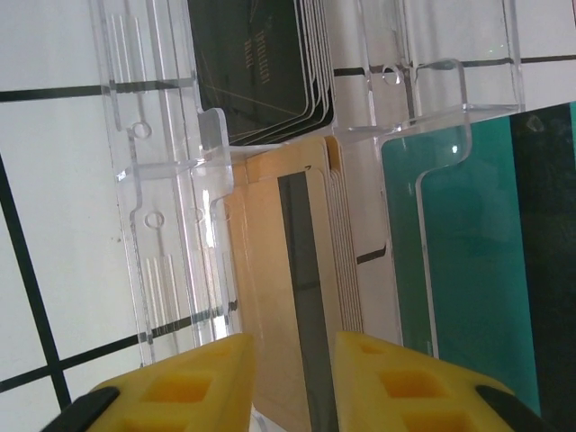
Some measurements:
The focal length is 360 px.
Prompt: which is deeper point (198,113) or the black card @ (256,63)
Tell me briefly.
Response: Point (198,113) is deeper.

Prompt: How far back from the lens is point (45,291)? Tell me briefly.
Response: Its depth is about 5.1 in.

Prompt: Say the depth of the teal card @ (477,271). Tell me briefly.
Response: Approximately 3.9 in.

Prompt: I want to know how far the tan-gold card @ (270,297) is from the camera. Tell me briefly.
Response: Estimated at 4.6 in.

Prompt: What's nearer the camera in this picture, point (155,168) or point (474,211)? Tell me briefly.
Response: Point (474,211), I think.

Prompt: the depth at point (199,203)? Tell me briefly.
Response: Point (199,203) sits about 6.1 in away.

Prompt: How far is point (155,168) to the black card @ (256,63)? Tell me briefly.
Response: Best guess: 2.7 in.

